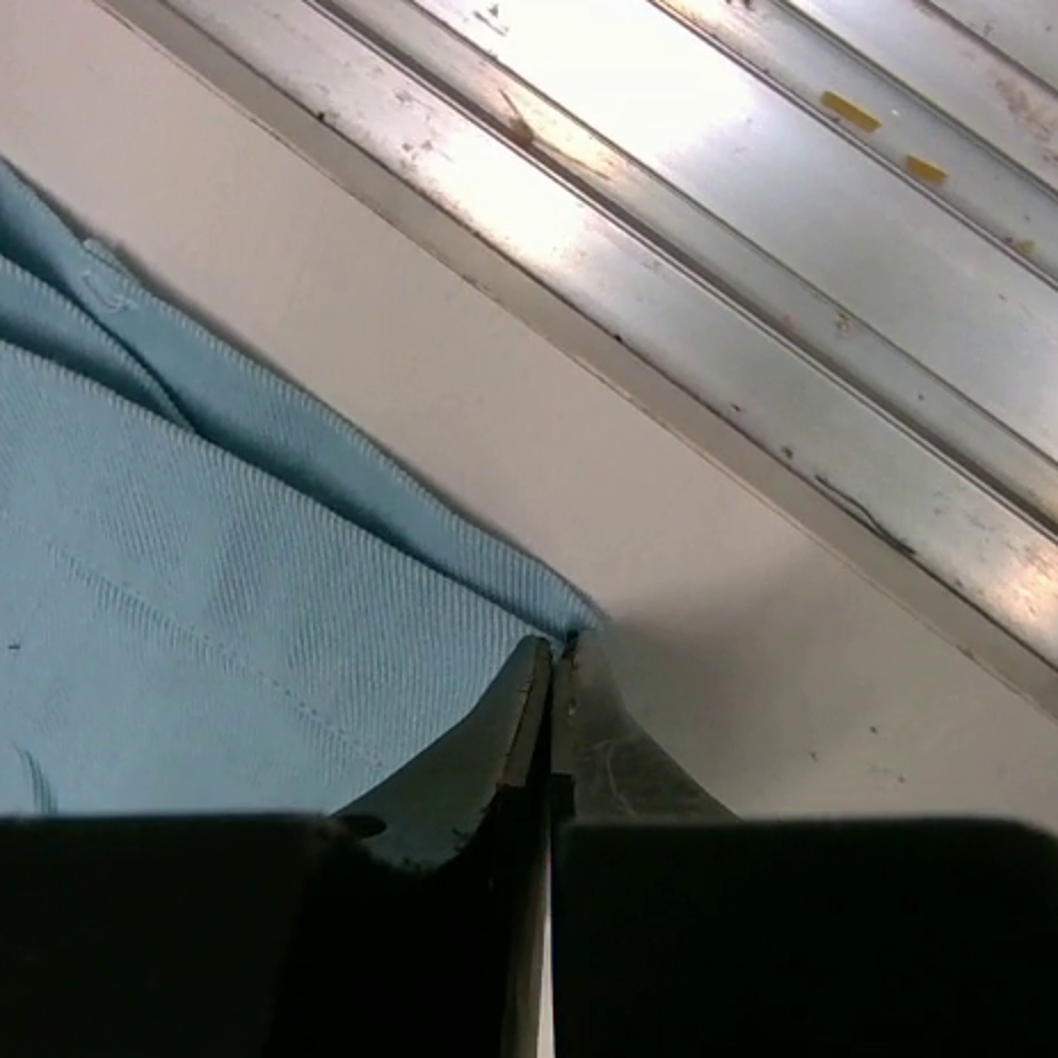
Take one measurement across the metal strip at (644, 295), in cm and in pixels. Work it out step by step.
Physical size: about 1.5 cm
Opposite edges: (617, 333), (672, 257)
Size in pixels = sqrt((672 - 617)^2 + (333 - 257)^2) = 94 px
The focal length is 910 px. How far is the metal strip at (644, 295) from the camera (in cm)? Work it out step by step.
Distance = focal length * physical size / size in pixels = 910 * 1.5 / 94 = 14.5 cm
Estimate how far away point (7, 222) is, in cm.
16.3
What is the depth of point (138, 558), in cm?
17.3
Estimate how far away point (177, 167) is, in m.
0.150
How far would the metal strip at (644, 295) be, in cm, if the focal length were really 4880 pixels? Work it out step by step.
Distance = focal length * physical size / size in pixels = 4880 * 1.5 / 94 = 77.9 cm
